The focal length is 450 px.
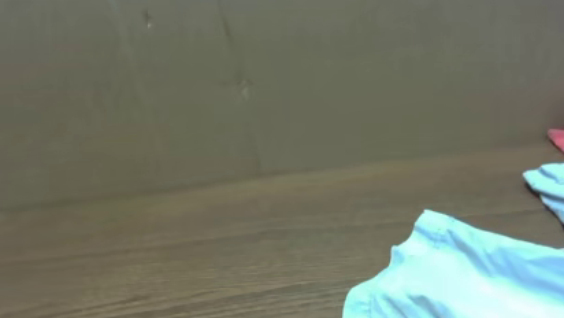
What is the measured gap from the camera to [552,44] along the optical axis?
551 mm

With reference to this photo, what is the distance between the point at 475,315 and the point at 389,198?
0.245 m

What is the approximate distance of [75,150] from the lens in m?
0.651

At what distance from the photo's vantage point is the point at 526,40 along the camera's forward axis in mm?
552

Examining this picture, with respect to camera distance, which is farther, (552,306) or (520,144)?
(520,144)

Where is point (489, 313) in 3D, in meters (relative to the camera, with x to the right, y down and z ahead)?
(0.135, 0.101, 0.292)

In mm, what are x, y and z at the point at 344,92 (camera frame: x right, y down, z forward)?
(79, -85, 589)

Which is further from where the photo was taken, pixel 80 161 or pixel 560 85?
pixel 80 161

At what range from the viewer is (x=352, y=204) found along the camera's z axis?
1.715ft

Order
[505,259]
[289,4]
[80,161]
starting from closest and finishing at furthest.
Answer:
[505,259]
[289,4]
[80,161]

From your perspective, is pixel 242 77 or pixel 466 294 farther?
pixel 242 77

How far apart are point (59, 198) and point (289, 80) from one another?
0.414m

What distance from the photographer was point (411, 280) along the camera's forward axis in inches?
13.34

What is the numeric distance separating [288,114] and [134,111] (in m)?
0.215

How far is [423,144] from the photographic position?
2.003ft

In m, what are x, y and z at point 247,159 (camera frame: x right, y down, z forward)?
(-0.051, 0.002, 0.637)

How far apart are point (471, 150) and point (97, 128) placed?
517 mm

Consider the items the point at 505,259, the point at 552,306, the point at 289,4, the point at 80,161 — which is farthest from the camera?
the point at 80,161

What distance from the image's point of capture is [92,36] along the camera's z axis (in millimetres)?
580

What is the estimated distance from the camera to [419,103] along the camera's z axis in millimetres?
589

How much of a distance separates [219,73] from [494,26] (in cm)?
33.6

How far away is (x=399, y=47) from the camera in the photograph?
56.3 cm

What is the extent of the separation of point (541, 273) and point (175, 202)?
1.471ft
